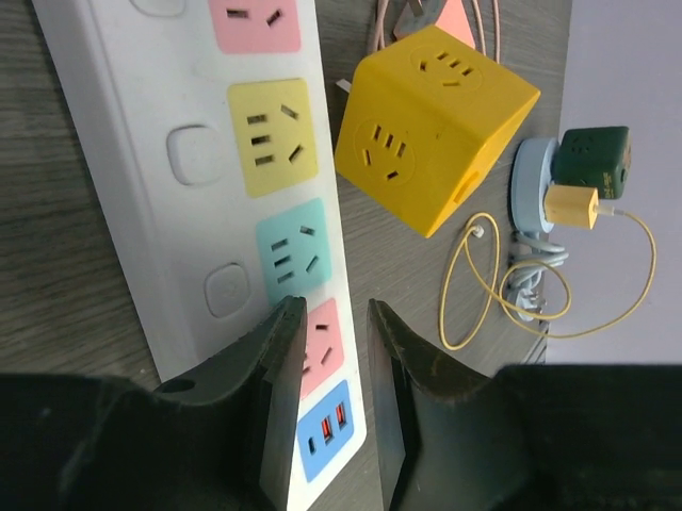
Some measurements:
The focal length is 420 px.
which of the point at (310, 286) and the point at (31, 213) does the camera see from farther away Answer: The point at (310, 286)
which of the point at (314, 293) and the point at (195, 114) does the camera see from farther away Answer: The point at (314, 293)
Find the distance between the point at (200, 328) and the camera. Answer: 124 millimeters
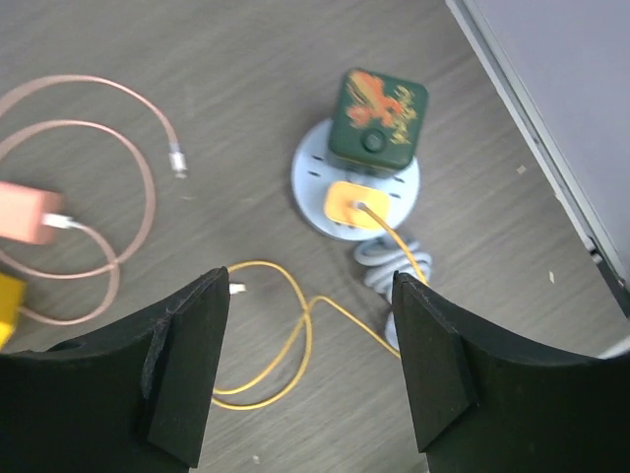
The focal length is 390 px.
which of the point at (215, 297) and the point at (515, 91) does the camera see from farther away Answer: The point at (515, 91)
Find the distance between the point at (400, 35) and the camera. Answer: 333 millimeters
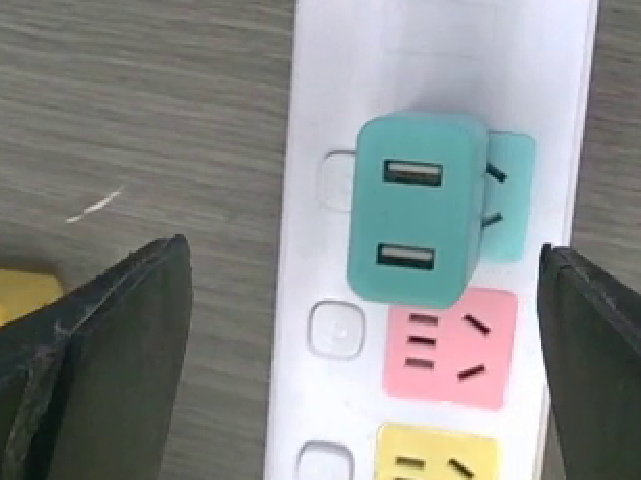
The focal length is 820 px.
which of the point at (184, 155) and the point at (422, 40) does the camera see from farther away Answer: The point at (184, 155)
Find the distance between the point at (326, 441) and the camera. Answer: 236 millimeters
